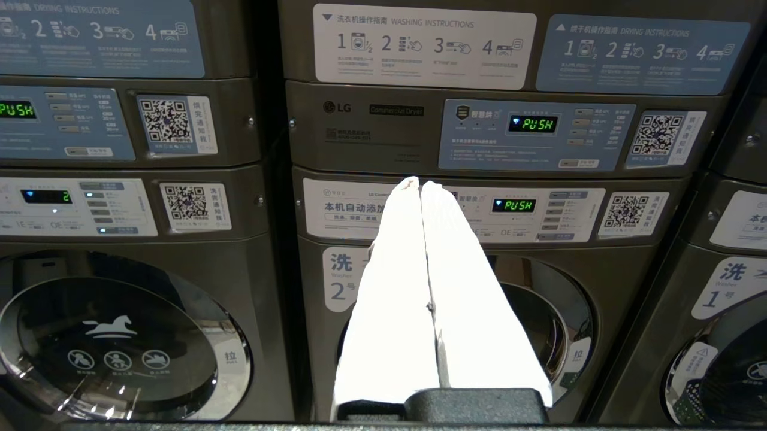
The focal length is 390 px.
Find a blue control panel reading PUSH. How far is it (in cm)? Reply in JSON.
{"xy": [501, 135], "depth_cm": 57.2}
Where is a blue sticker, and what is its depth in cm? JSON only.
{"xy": [611, 54], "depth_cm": 52.4}
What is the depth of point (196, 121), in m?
0.56
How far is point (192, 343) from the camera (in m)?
0.79
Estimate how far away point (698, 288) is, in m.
0.73
